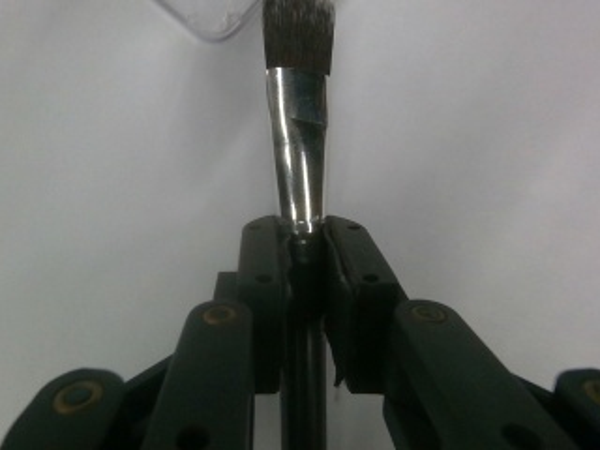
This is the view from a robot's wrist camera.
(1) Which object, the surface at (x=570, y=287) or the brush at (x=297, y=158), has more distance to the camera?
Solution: The surface at (x=570, y=287) is the farther one.
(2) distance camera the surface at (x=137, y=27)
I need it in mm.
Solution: Estimated at 117 millimetres.
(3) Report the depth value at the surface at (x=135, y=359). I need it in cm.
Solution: Maybe 11 centimetres.
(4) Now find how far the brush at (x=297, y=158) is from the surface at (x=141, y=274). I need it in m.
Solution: Roughly 0.06 metres in a straight line.
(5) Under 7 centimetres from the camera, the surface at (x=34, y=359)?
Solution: no
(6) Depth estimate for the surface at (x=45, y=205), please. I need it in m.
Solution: 0.11 metres from the camera.
